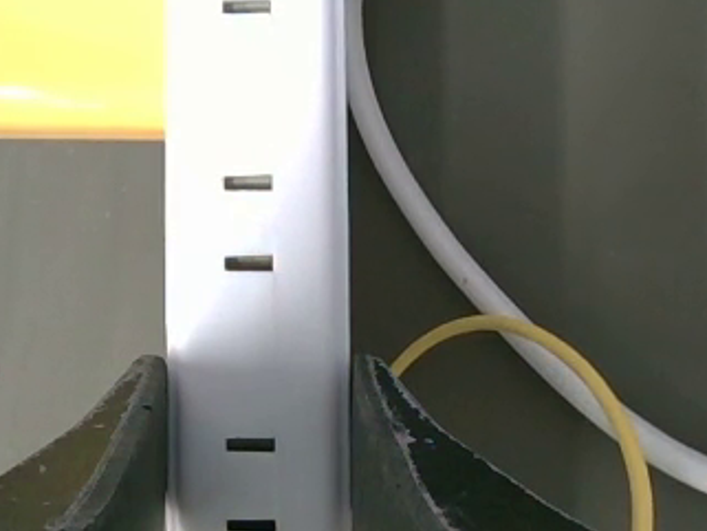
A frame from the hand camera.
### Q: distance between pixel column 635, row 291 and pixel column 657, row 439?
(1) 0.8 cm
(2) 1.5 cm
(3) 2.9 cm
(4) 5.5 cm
3

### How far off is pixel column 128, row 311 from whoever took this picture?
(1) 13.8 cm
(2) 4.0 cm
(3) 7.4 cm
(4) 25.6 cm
4

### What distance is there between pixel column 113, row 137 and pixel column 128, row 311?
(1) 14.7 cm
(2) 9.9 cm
2

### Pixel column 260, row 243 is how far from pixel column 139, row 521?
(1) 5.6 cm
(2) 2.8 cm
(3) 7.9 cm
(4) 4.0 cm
1

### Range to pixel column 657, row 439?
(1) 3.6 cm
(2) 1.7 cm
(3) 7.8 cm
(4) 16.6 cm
4

